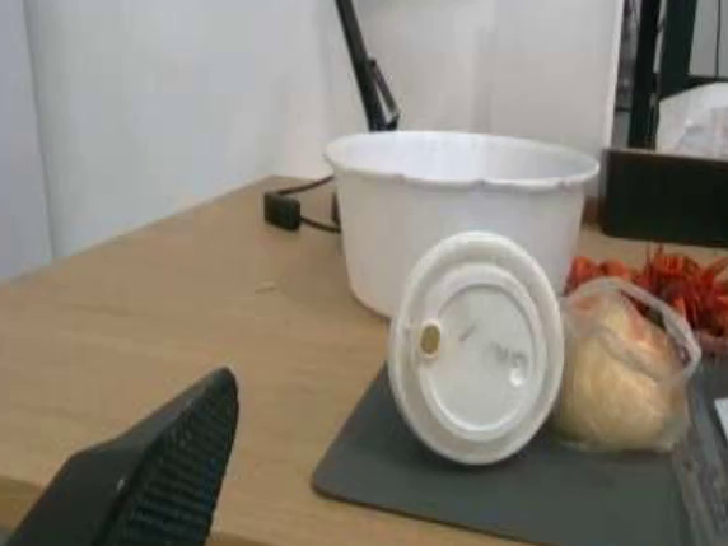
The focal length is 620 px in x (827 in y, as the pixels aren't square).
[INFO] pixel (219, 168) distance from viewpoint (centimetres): 98.0
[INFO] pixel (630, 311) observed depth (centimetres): 31.8
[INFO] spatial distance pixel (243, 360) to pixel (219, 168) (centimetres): 60.4
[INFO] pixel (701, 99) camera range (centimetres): 69.2
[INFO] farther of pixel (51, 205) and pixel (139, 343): pixel (51, 205)
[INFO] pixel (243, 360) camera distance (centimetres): 41.3
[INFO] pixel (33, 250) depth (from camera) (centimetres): 102.8
